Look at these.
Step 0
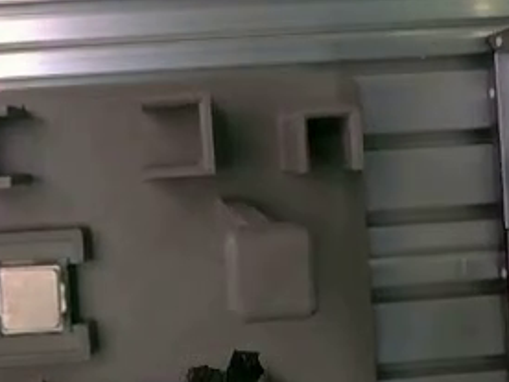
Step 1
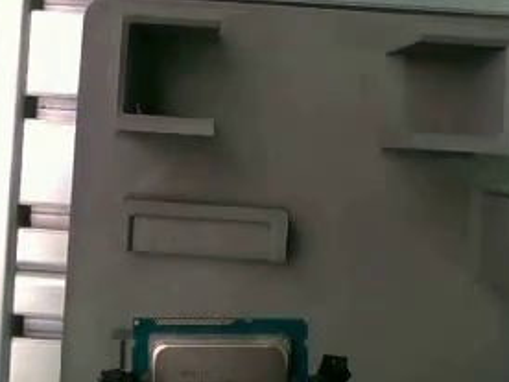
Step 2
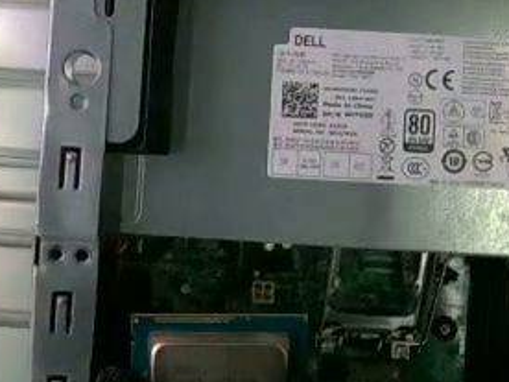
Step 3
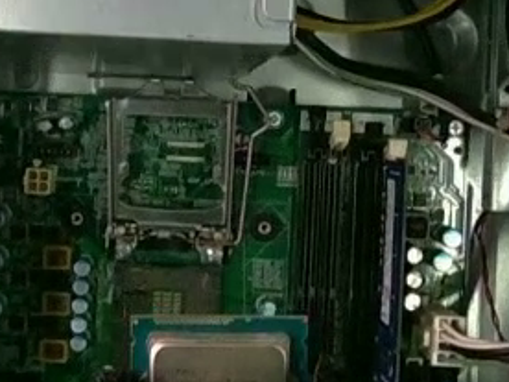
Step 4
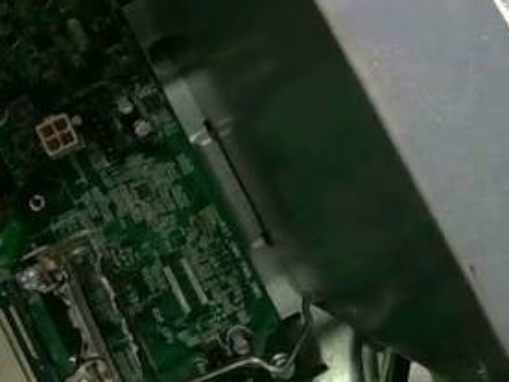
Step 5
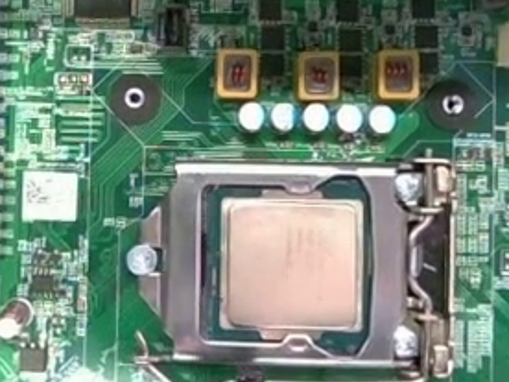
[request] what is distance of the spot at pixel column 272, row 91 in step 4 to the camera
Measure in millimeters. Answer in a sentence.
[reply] In camera coordinates, the spot at pixel column 272, row 91 in step 4 has a depth of 132 mm.
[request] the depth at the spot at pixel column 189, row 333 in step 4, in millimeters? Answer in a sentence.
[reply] Along the camera's viewing axis, the spot at pixel column 189, row 333 in step 4 is 223 mm out.
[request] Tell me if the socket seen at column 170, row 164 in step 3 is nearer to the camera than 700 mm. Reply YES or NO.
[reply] YES
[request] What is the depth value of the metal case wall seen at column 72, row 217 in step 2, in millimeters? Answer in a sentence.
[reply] By my estimate, the metal case wall seen at column 72, row 217 in step 2 is 190 mm from the camera.
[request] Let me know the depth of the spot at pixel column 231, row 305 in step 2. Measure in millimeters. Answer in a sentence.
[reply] Relative to the camera, the spot at pixel column 231, row 305 in step 2 sits at a depth of 351 mm.
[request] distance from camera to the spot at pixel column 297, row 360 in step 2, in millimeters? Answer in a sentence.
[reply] The estimated depth of the spot at pixel column 297, row 360 in step 2 from the camera is 161 mm.
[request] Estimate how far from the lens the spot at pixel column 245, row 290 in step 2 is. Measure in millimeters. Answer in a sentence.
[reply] The spot at pixel column 245, row 290 in step 2 sits 355 mm from the camera.
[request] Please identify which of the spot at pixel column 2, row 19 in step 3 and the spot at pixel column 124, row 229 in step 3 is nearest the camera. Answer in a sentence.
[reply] Of the spot at pixel column 2, row 19 in step 3 and the spot at pixel column 124, row 229 in step 3, the one in front from the camera's view is the spot at pixel column 2, row 19 in step 3.
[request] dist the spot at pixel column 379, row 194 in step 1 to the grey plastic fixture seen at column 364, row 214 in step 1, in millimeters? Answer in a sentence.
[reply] The estimated distance from the grey plastic fixture seen at column 364, row 214 in step 1 to the spot at pixel column 379, row 194 in step 1 is 9 mm.
